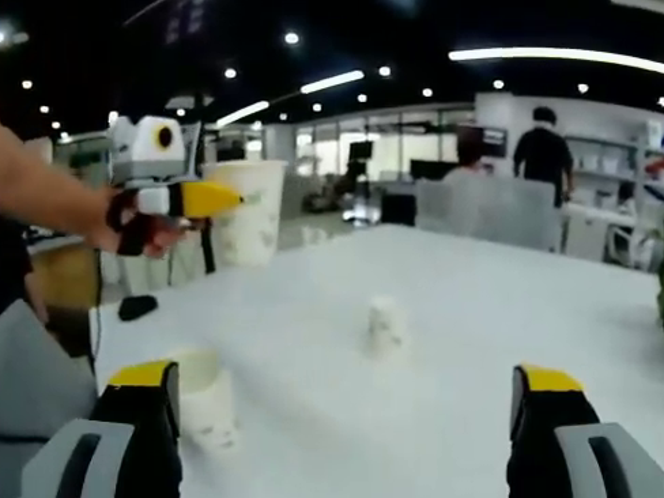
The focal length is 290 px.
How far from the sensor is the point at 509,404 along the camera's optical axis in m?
0.270

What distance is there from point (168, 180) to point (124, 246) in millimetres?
89

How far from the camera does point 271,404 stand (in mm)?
309

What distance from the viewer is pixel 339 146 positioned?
18.715 ft

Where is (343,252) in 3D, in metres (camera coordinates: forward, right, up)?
(0.927, 0.037, -0.011)

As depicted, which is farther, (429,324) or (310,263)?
(310,263)

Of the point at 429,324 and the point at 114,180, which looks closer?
the point at 114,180

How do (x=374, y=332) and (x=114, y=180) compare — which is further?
(x=374, y=332)

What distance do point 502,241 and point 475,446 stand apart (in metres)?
0.971

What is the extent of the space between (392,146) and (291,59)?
2874mm

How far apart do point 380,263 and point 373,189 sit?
4918 mm

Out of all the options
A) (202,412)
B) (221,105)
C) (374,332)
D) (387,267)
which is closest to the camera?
(202,412)

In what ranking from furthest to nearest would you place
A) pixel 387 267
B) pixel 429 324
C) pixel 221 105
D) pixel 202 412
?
pixel 221 105 > pixel 387 267 > pixel 429 324 > pixel 202 412

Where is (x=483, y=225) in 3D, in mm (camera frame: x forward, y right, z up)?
(1054, 614, 94)

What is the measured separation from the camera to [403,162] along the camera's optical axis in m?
5.634

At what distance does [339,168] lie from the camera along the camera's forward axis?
5.827 metres

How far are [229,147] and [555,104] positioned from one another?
6.307 meters

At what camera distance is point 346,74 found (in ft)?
12.918

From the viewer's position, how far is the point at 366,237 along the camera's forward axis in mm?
1111

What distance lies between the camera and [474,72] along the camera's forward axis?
3.722m

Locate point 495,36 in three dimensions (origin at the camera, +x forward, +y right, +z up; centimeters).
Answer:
(240.8, 201.0, 264.0)

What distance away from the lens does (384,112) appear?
555.4 cm

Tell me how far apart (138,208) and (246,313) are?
14.40 inches
